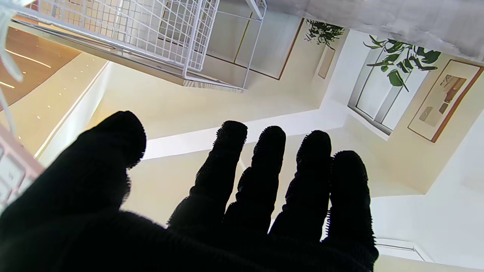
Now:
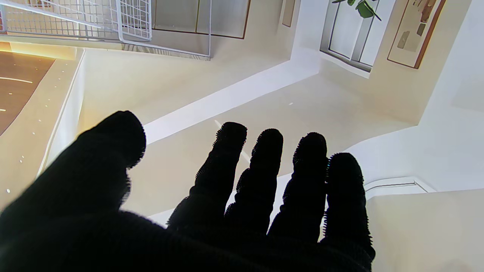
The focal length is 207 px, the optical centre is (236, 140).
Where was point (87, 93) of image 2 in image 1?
[108, 93]
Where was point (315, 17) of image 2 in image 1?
[349, 74]
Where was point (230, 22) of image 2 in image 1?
[270, 62]
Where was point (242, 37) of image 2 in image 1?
[278, 78]
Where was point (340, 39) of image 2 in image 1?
[367, 99]
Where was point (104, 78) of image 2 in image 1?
[129, 83]
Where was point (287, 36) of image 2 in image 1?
[321, 87]
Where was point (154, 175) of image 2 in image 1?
[157, 189]
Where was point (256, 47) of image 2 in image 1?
[289, 90]
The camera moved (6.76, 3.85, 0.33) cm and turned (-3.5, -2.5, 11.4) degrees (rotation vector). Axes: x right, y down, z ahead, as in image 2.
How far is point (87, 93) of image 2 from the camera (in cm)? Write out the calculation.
Match in image 1: (108, 93)
Lens distortion: small
Without the rotation = (108, 93) rotated by (3.5, 2.5, -11.4) degrees = (111, 106)
Parallax in x = 111 - 87 = 24 px
Pixels from centre = 111 - 236 = -125 px
Depth = (focal length * move right - pixels from centre * move ahead) / parallax = (207 * 6.76 - (-125) * 0.33) / 24 = (1399.32 - (-41.25)) / 24 = 1440.57 / 24 = 60.0 cm
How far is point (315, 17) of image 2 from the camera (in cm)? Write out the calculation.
Match in image 1: (349, 74)
Lens distortion: small
Without the rotation = (349, 74) rotated by (3.5, 2.5, -11.4) degrees = (347, 35)
Parallax in x = 347 - 315 = 32 px
Pixels from centre = 347 - 236 = 111 px
Depth = (focal length * move right - pixels from centre * move ahead) / parallax = (207 * 6.76 - 111 * 0.33) / 32 = (1399.32 - 36.63) / 32 = 1362.69 / 32 = 42.6 cm
